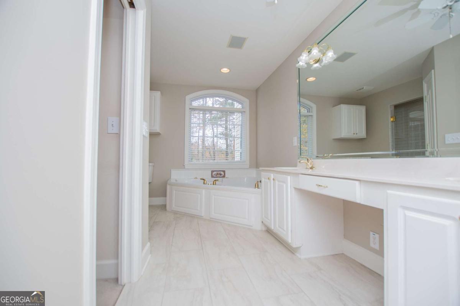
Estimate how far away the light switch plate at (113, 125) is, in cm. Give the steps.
Endpoints: (113, 117), (113, 133)
Physical size ≈ 12.7 cm
Size in the image = 133 - 117 = 16 px
Focal length ≈ 190 px
Depth = focal length · physical size / size in the image = 190 · 12.7 / 16 = 150.8 cm
